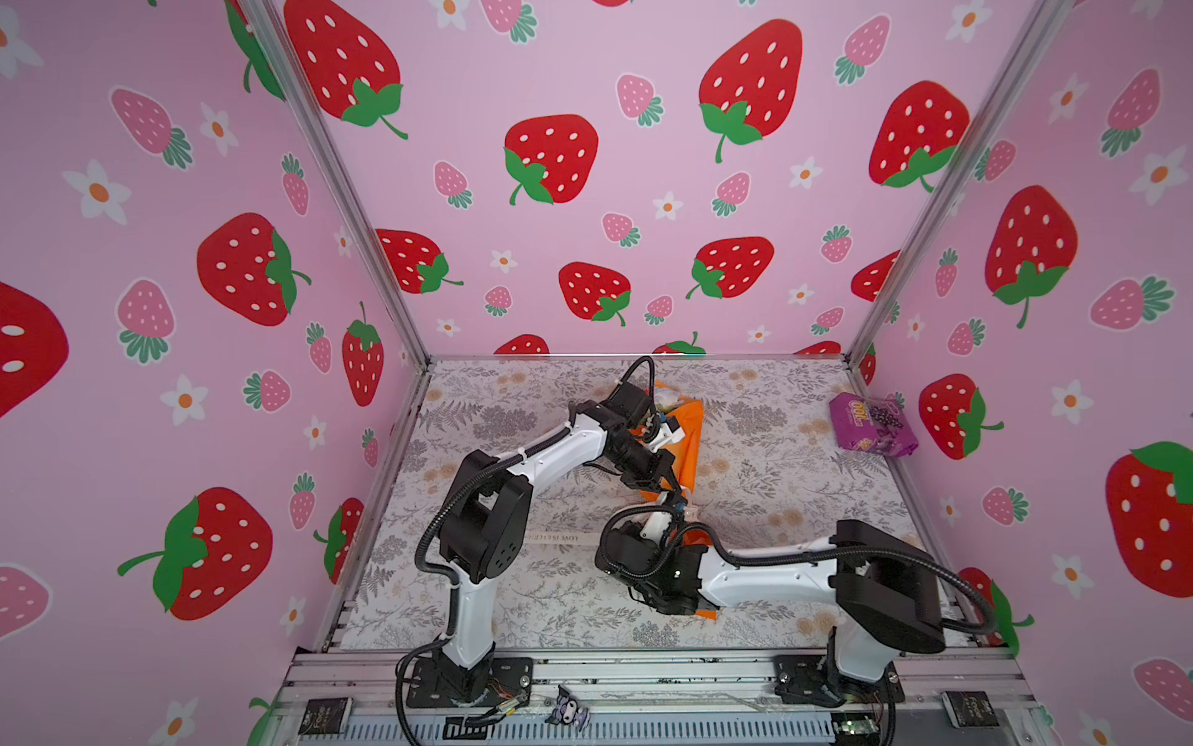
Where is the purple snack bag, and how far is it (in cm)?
(871, 425), 102.1 cm
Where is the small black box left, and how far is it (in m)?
(321, 715), 0.706 m
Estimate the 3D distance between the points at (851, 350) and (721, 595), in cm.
94.8
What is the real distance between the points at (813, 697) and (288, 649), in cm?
88.7
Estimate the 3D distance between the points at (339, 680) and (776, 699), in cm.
73.1
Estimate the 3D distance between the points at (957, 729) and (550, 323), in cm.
111.3
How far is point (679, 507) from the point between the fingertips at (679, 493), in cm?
10.5
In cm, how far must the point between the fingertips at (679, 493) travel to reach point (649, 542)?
14.4
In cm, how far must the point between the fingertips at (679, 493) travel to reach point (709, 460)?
21.5
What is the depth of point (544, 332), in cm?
122.4
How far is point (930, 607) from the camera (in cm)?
46.0
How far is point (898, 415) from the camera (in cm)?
105.6
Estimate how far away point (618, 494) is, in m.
0.981
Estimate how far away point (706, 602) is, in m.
0.593
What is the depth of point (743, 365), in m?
1.227
